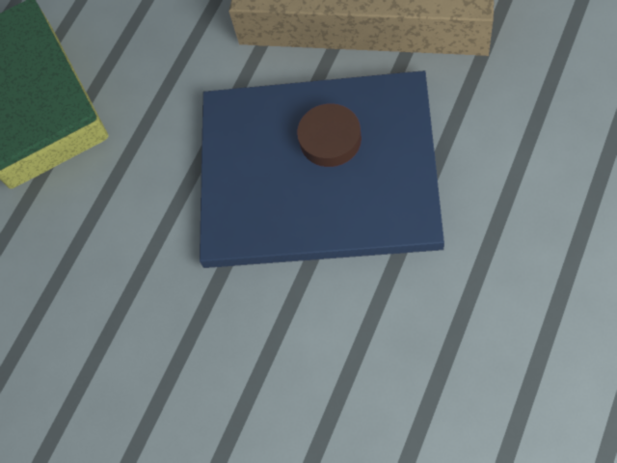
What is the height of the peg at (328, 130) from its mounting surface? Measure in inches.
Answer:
0.3 in
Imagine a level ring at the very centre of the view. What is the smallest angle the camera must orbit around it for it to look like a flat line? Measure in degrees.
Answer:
65 deg
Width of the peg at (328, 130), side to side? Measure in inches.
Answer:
1.2 in
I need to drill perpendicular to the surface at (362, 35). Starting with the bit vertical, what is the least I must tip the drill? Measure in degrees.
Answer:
90 deg
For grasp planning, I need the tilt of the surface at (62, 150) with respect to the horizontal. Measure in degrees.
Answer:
90 deg
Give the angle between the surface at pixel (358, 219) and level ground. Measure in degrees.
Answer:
0 deg
